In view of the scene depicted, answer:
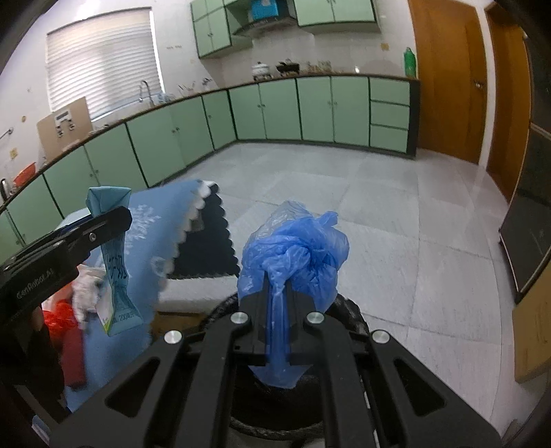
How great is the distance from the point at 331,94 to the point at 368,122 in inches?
17.05

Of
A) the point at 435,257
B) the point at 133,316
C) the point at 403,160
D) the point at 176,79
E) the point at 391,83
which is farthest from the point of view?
the point at 176,79

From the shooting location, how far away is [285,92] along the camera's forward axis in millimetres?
1854

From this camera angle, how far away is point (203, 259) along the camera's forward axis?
24.56 inches

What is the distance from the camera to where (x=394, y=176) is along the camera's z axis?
1372 mm

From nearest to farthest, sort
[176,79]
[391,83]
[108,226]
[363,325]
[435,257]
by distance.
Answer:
[108,226] → [363,325] → [435,257] → [391,83] → [176,79]

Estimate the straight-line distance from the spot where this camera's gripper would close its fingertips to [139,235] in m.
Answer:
0.280

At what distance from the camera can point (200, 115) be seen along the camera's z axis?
1964 millimetres

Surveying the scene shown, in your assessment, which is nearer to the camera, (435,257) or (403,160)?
(435,257)

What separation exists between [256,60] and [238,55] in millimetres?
347

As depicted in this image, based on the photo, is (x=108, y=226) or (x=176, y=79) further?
(x=176, y=79)

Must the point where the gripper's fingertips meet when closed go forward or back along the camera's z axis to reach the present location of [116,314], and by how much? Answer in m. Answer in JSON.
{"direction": "forward", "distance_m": 0.049}

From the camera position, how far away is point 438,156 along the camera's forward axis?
1638mm

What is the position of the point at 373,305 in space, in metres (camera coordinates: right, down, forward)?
(0.345, 0.283, 0.655)

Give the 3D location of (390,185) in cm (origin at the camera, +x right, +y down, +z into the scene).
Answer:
(77.9, -27.5, 127.2)

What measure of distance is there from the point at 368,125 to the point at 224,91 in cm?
170.2

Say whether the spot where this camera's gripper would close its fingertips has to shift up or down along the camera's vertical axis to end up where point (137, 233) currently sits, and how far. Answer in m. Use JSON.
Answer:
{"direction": "up", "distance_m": 0.024}

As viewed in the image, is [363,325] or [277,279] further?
[363,325]

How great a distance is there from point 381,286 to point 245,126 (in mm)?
2340

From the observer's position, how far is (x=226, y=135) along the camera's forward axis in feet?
7.814

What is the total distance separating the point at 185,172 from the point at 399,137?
83.72 inches

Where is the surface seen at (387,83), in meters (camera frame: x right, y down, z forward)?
(0.941, -1.208, 1.305)

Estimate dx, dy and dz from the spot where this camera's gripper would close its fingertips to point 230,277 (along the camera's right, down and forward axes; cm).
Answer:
(-19.5, 18.3, 73.6)

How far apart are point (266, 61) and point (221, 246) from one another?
270.0cm

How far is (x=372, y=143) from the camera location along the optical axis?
173.1 centimetres

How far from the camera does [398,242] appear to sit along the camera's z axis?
0.867 metres

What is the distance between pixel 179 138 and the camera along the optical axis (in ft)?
6.037
